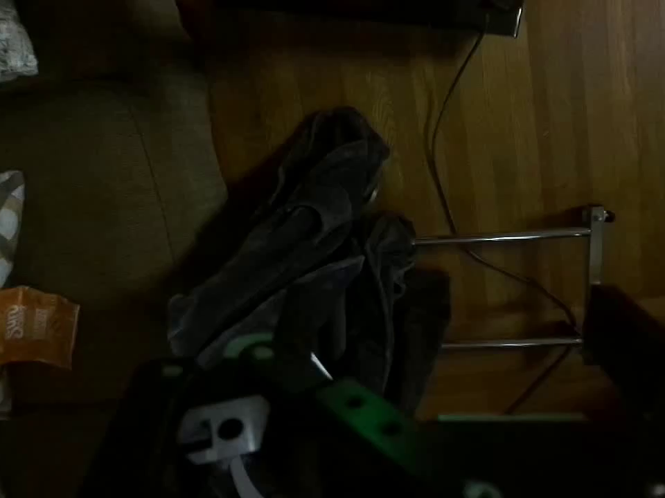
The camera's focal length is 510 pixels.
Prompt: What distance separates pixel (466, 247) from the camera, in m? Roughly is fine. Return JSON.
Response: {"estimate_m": 1.20}

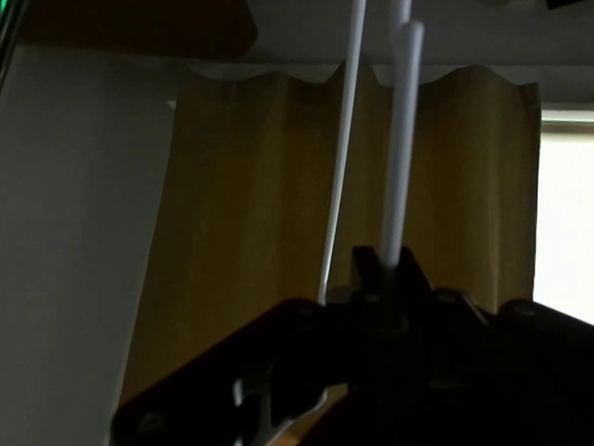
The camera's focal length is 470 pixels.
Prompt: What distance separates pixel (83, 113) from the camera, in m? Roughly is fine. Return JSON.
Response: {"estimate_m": 1.50}

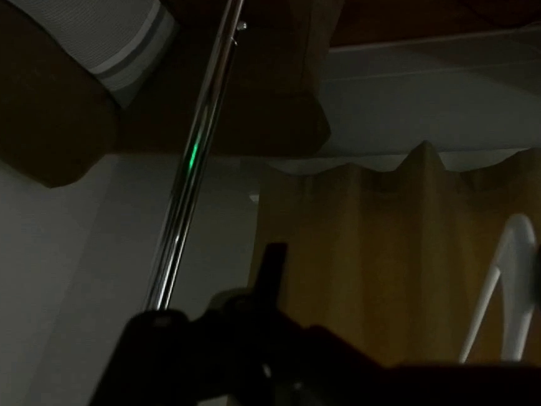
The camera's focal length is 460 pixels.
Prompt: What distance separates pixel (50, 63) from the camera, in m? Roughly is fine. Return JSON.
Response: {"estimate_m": 1.22}

